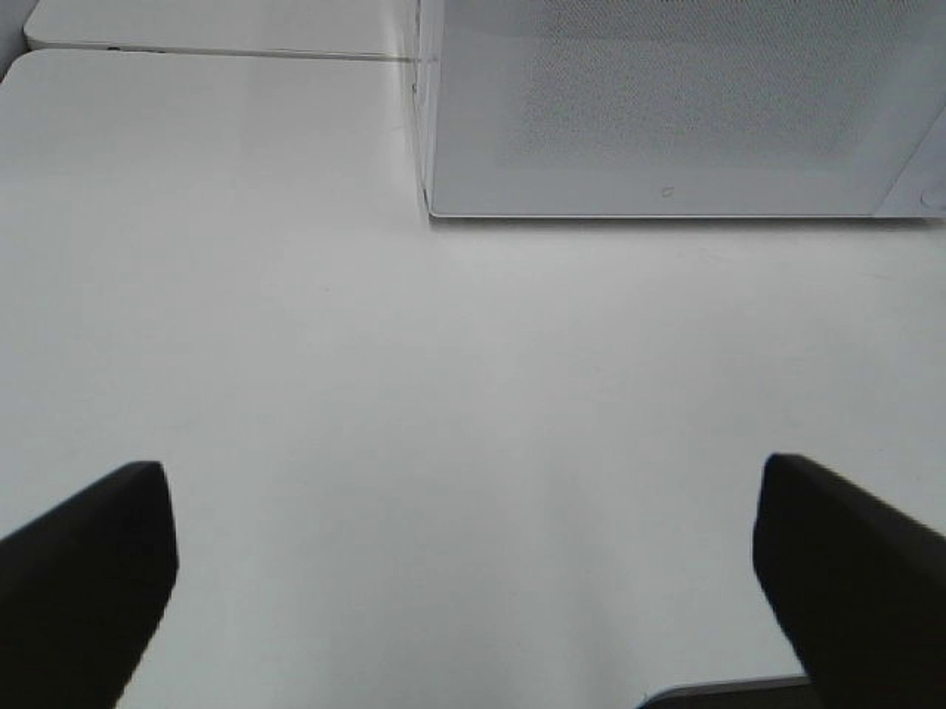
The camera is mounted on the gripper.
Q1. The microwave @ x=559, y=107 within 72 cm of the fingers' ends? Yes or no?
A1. yes

